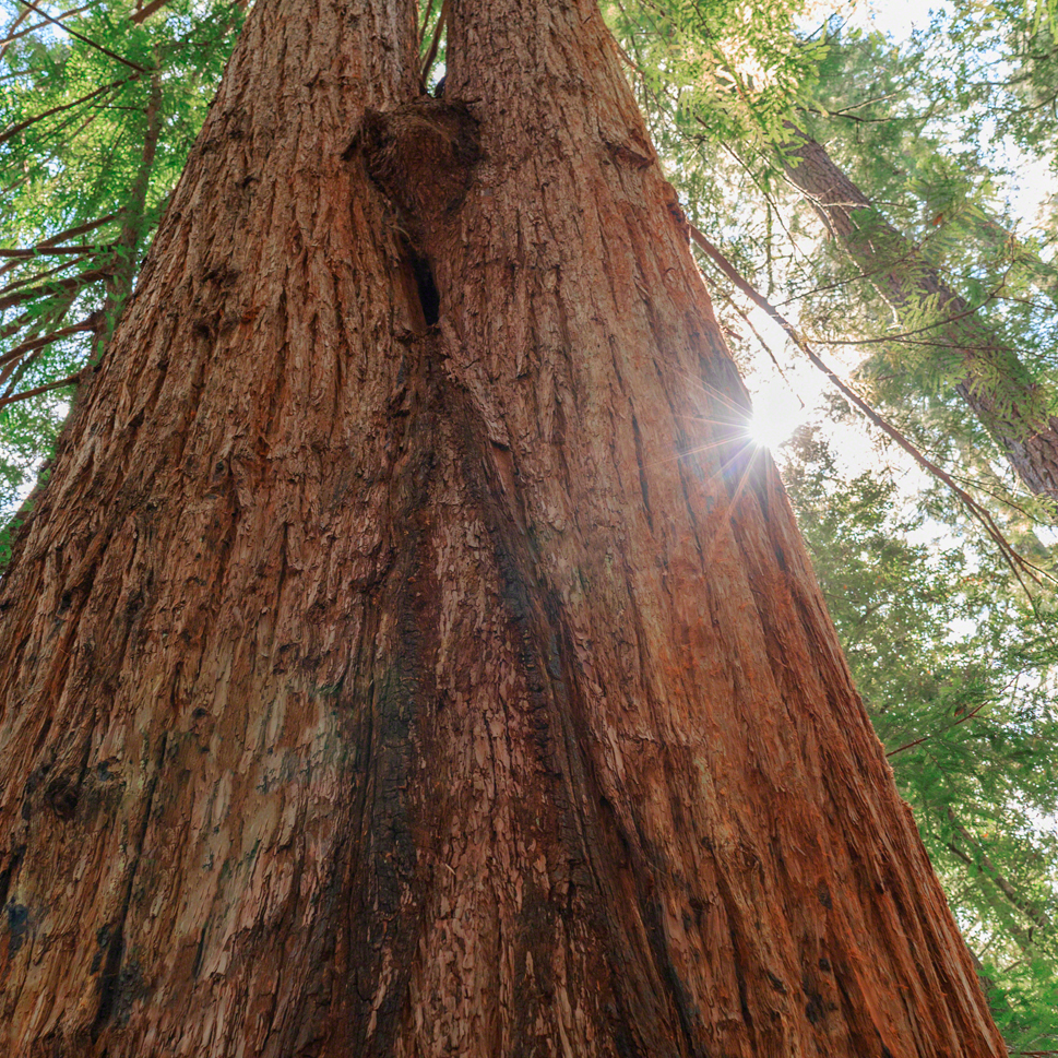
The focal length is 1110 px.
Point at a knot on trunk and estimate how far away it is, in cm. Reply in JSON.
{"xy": [420, 159], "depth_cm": 386.4}
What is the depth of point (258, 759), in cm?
260.9
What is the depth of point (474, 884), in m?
2.396
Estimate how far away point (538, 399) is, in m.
3.199
